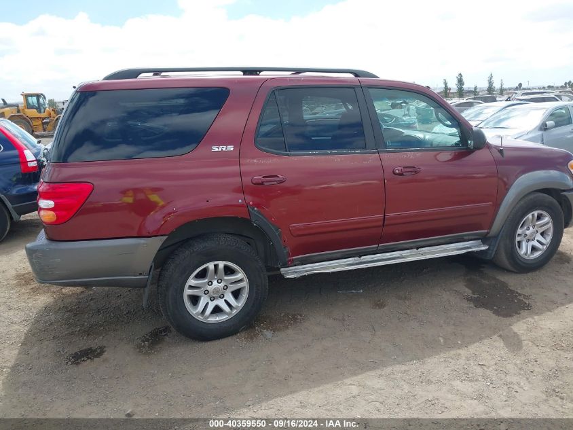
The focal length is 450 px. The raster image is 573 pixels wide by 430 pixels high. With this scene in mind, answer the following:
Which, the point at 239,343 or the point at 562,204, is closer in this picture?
the point at 239,343

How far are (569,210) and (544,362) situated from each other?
7.17ft

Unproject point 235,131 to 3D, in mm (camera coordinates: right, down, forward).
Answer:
(-371, -614, 3282)

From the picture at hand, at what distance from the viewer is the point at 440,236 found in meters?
4.03

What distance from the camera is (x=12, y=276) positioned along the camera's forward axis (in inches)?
189

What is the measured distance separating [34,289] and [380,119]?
369cm

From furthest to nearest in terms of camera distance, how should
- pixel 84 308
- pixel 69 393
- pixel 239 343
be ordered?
pixel 84 308, pixel 239 343, pixel 69 393

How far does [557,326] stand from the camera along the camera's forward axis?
137 inches

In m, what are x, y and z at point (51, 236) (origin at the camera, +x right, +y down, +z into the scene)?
(-1.61, 0.14, 3.05)

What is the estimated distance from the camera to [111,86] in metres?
3.10

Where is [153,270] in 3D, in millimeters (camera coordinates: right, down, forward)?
(-965, 400, 3247)

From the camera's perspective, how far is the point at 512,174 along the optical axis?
4100mm

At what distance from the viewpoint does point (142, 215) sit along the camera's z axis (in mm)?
3065

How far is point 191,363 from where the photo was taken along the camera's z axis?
313cm

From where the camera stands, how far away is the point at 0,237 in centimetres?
596

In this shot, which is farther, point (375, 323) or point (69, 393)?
point (375, 323)

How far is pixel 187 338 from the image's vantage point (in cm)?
344

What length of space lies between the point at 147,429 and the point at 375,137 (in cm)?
265

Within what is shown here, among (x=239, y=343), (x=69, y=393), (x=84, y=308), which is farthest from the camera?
(x=84, y=308)

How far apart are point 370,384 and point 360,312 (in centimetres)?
99

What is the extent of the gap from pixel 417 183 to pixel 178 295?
6.95 ft

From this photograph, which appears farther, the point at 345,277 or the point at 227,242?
the point at 345,277

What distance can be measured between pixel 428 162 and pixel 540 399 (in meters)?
1.93
